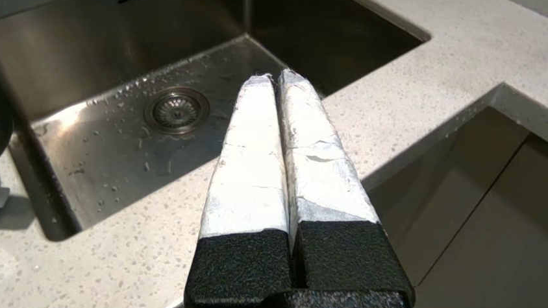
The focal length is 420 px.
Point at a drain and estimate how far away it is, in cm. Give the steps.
Location: (176, 111)
Opposite edges: (145, 110), (208, 110)
Size in the image = 208 - 145 = 63 px
Actual size ≈ 11.0 cm
Distance from the camera = focal length × actual size / size in the image = 420 × 11.0 / 63 = 73.3 cm
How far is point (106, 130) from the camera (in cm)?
70.3
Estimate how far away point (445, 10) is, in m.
0.587
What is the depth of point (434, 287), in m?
0.791
